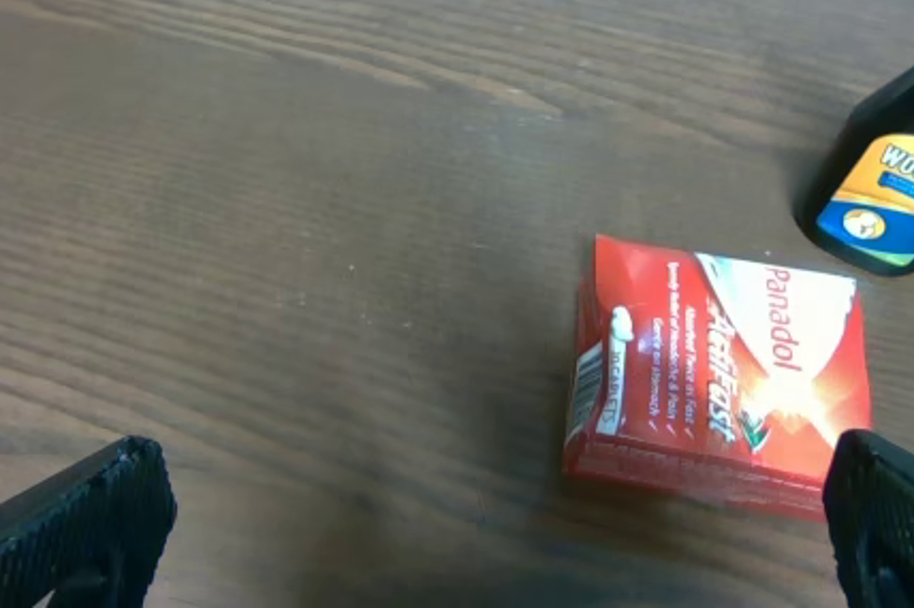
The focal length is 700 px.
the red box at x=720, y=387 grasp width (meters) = 0.08
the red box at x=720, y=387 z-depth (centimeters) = 19
